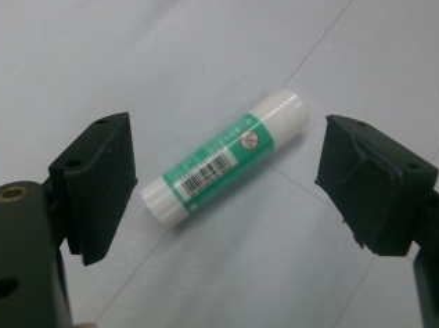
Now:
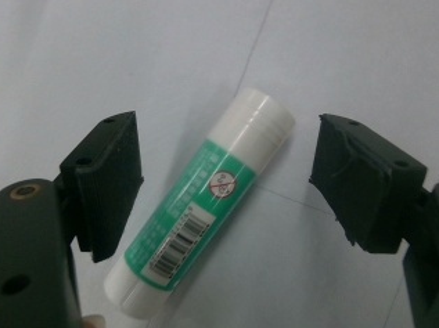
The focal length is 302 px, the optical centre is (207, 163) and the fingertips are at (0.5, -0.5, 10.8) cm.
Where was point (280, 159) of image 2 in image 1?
[291, 150]
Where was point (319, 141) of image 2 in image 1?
[325, 142]
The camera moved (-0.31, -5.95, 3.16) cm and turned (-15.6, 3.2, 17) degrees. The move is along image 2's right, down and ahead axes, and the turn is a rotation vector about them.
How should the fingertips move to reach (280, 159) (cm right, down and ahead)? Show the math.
Match in image 1: (291, 150)
Lens distortion: small
Corrected for the turn = (291, 150) rotated by (15.6, -3.2, -17) degrees = (257, 43)
Parallax in y = 43 - 159 = -116 px
Pixels from centre = 43 - 163 = -120 px
Depth = (focal length * move down - pixels from centre * move ahead) / parallax = (302 * (-5.95) - (-120) * 3.16) / (-116) = (-1796.9 - (-379.2)) / (-116) = -1417.7 / (-116) = 12.2 cm
Right of the camera = (x - centre x) * depth / focal length = (280 - 207) * 12.2 / 302 = 2.9 cm
Down from the camera = (y - centre y) * depth / focal length = (159 - 163) * 12.2 / 302 = -0.2 cm
Offset = (right, down, depth) - fingertips = (2.9, -0.2, 12.2) - (0.5, -0.5, 10.8) = (2.4, 0.3, 1.4) cm
Between the fingers? maybe
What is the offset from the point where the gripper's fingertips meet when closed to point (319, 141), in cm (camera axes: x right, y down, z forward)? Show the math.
Match in image 1: (325, 142)
Lens distortion: small
Corrected for the turn = (325, 142) rotated by (15.6, -3.2, -17) degrees = (290, 24)
Parallax in y = 24 - 141 = -117 px
Pixels from centre = 24 - 163 = -139 px
Depth = (focal length * move down - pixels from centre * move ahead) / parallax = (302 * (-5.95) - (-139) * 3.16) / (-117) = (-1796.9 - (-439.24)) / (-117) = -1357.66 / (-117) = 11.6 cm
Right of the camera = (x - centre x) * depth / focal length = (319 - 207) * 11.6 / 302 = 4.3 cm
Down from the camera = (y - centre y) * depth / focal length = (141 - 163) * 11.6 / 302 = -0.8 cm
Offset = (right, down, depth) - fingertips = (4.3, -0.8, 11.6) - (0.5, -0.5, 10.8) = (3.8, -0.3, 0.8) cm
Between the fingers? maybe
